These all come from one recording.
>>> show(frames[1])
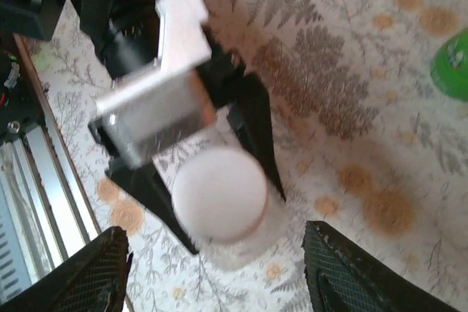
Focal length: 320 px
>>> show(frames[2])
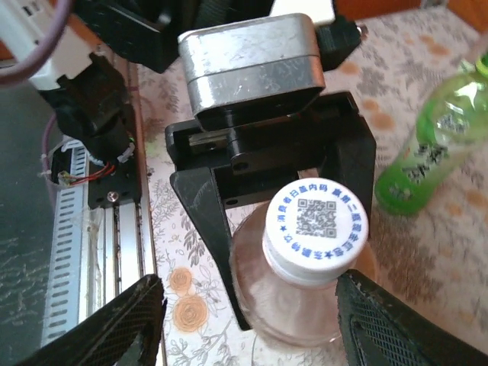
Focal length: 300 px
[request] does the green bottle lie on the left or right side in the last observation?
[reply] right
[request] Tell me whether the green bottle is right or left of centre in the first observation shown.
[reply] right
